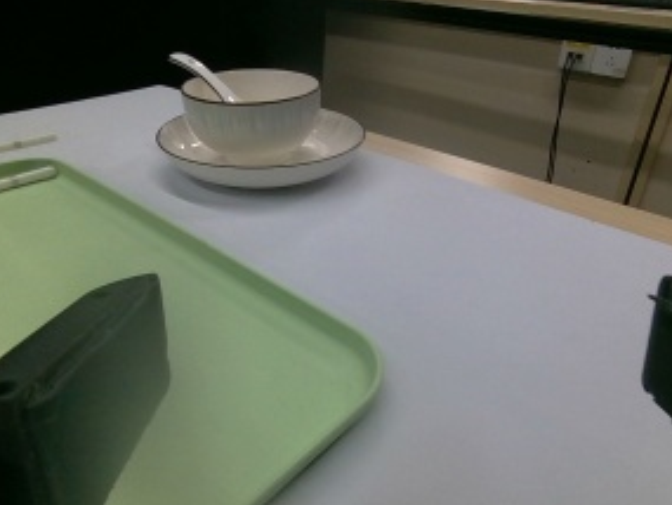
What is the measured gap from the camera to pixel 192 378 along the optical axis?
0.236 metres

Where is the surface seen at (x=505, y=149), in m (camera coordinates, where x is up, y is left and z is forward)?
(0.325, -0.540, 1.607)

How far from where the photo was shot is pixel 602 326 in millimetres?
275

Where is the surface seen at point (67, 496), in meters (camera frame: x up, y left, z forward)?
(-0.030, 0.033, 0.064)

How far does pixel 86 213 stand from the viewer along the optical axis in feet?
1.216

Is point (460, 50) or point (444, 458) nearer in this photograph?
point (444, 458)

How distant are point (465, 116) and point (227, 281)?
1.503 meters

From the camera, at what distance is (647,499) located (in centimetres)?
18.8

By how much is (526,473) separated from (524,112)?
4.919 feet

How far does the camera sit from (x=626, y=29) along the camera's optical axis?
1228mm

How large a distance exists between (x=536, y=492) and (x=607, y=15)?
1359mm

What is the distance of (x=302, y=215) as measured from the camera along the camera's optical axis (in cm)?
38.4

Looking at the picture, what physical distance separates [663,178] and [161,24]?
4.242 feet

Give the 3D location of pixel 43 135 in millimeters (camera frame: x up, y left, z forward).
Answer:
(117, 293, 526)

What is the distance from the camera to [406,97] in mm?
1762

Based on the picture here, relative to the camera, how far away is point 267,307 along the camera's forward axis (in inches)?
10.98

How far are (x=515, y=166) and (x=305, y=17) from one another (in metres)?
0.809

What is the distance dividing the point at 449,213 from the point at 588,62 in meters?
1.207

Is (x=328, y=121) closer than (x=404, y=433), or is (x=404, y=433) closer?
(x=404, y=433)

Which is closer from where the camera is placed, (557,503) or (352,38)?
(557,503)

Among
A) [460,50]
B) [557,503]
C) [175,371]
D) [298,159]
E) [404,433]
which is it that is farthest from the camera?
[460,50]

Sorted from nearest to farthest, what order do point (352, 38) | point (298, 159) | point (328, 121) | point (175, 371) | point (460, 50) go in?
point (175, 371)
point (298, 159)
point (328, 121)
point (460, 50)
point (352, 38)

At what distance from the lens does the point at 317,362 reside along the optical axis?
0.245m
